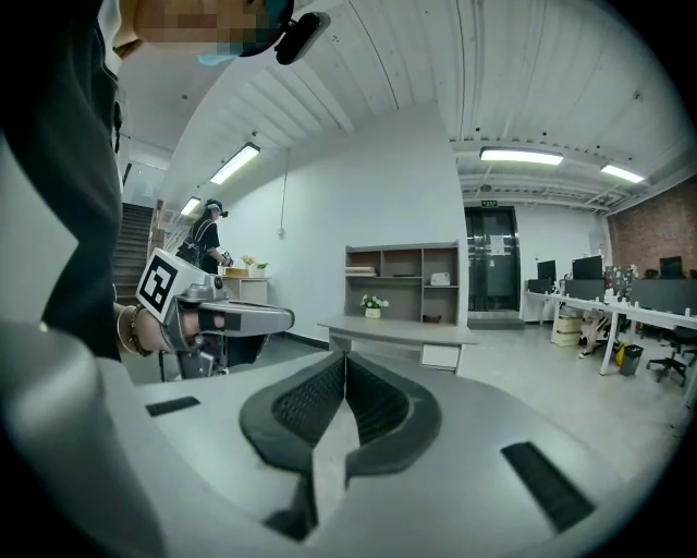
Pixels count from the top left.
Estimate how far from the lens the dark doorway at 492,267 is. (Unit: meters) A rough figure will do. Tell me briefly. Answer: Its depth is about 2.9 m.
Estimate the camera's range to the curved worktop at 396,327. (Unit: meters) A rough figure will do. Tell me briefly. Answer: Close to 1.0 m.
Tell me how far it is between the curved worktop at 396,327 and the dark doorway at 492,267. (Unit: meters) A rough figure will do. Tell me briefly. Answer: My estimate is 3.4 m.
